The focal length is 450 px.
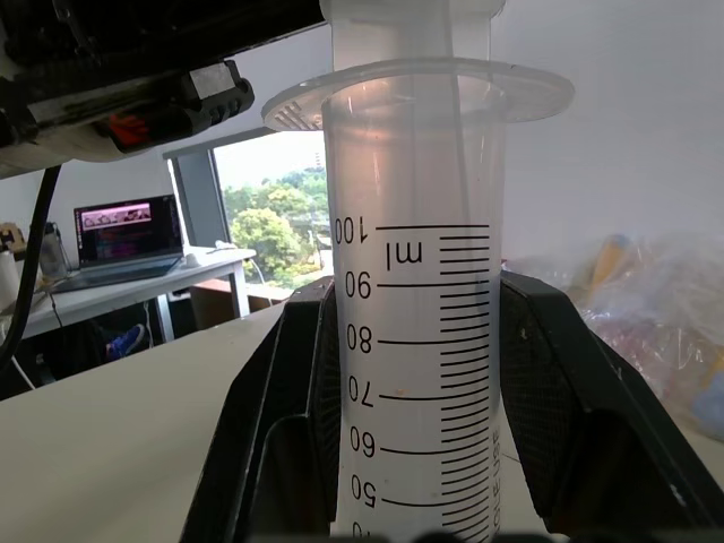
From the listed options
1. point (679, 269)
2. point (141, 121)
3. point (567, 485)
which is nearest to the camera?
point (567, 485)

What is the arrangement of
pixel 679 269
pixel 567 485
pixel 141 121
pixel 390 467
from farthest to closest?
pixel 679 269 > pixel 141 121 > pixel 390 467 > pixel 567 485

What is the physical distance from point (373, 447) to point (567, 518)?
0.034m

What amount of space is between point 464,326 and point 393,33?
53mm

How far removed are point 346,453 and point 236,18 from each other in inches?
3.55

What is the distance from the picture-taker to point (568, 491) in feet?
0.210

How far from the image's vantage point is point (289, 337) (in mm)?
73

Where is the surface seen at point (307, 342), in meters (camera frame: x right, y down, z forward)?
(-0.008, 0.011, 0.072)

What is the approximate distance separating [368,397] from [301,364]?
0.072 feet

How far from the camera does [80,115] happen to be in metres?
0.101

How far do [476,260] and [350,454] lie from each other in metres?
0.045

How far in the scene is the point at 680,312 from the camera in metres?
0.371

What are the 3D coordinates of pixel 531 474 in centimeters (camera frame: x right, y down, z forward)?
(3.0, 3.4, 7.5)

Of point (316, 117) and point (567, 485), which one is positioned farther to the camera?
point (316, 117)

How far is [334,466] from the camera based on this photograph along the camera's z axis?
7.6cm

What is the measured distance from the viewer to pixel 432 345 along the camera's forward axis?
0.259 feet

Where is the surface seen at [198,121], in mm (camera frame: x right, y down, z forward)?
(-39, -37, 110)

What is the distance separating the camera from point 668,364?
12.76 inches

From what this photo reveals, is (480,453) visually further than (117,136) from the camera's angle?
No

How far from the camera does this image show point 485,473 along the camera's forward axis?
0.087 meters

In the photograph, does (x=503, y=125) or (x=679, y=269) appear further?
(x=679, y=269)

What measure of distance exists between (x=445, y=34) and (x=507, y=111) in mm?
22

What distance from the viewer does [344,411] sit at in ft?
0.290
